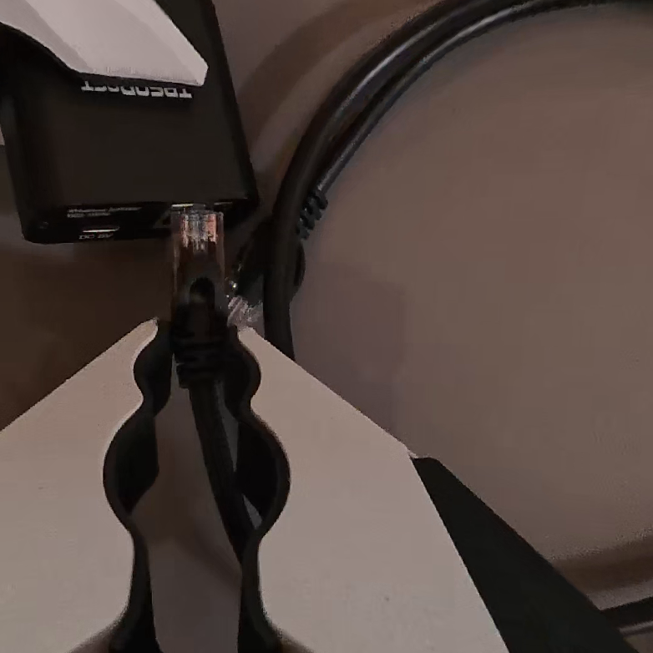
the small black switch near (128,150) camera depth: 13.6 centimeters.
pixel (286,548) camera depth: 7.9 centimeters.
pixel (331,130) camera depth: 16.4 centimeters.
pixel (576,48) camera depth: 17.4 centimeters.
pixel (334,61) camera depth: 17.5 centimeters.
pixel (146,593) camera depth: 7.3 centimeters.
